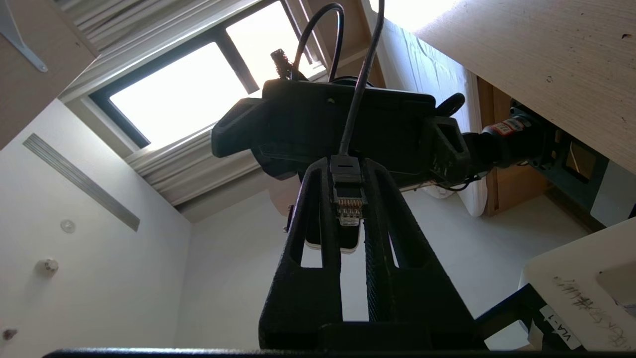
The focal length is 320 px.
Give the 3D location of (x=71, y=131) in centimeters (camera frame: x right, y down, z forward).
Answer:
(-167.2, -33.6, 216.4)

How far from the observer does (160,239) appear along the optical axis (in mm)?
2509

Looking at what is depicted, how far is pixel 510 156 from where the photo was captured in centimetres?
58.3

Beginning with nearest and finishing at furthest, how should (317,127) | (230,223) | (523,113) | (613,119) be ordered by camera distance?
1. (317,127)
2. (613,119)
3. (523,113)
4. (230,223)

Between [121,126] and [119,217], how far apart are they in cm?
75.8

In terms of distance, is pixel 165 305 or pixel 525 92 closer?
pixel 525 92

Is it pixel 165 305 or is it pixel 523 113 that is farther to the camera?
pixel 165 305

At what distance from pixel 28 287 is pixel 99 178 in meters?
0.86

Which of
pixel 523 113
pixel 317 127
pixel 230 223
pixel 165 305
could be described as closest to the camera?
pixel 317 127

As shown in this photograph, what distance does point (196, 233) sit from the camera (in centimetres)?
294.9

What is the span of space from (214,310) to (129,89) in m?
1.75

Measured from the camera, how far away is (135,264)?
2.16 m

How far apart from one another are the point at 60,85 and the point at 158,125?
6.125ft

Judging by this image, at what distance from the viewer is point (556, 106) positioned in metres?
0.43

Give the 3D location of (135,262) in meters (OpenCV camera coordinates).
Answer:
(-1.237, 0.558, 2.172)

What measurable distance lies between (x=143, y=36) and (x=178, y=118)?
666 mm

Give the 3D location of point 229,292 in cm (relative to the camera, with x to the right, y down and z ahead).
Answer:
(-64.6, 82.1, 234.0)

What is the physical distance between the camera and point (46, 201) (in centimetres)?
177.0

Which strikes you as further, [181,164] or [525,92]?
[181,164]

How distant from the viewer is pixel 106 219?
210.6cm

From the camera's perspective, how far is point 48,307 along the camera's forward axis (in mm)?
1569

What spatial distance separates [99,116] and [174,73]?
2.125ft

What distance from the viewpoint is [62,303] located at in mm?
1628
